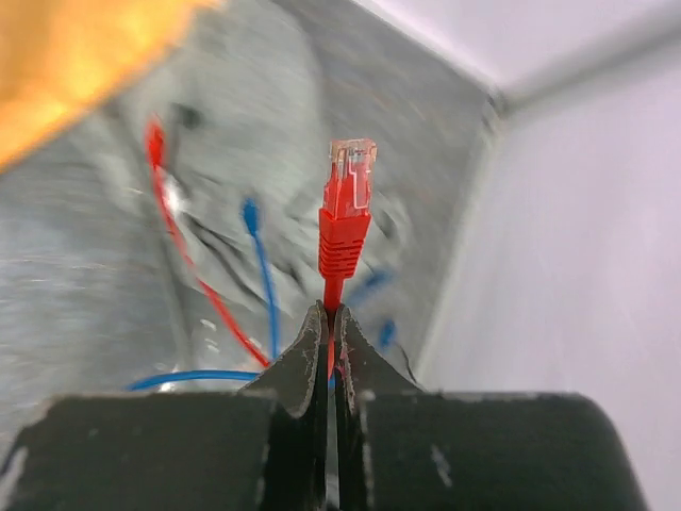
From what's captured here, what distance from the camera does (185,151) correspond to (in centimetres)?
35.4

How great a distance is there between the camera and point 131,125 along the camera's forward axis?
0.351m

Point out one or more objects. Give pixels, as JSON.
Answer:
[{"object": "free plug", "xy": [349, 185]}, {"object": "cable", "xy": [331, 292]}]

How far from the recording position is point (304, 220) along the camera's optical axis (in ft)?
1.286

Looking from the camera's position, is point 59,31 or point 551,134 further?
point 551,134

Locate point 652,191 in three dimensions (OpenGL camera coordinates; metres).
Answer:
(0.240, 0.050, -0.314)

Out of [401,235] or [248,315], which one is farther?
[401,235]

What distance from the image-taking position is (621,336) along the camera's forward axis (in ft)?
0.986

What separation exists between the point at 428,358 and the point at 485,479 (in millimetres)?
474

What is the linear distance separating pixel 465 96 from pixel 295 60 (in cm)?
24.0

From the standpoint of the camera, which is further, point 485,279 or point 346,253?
point 485,279

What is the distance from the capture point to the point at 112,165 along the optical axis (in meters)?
0.354

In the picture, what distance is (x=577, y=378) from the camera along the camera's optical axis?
0.320 m

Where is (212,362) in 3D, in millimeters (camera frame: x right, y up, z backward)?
(-122, -102, -399)

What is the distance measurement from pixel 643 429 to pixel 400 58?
0.419 metres

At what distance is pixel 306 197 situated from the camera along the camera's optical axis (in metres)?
0.392

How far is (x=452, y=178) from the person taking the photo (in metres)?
0.502
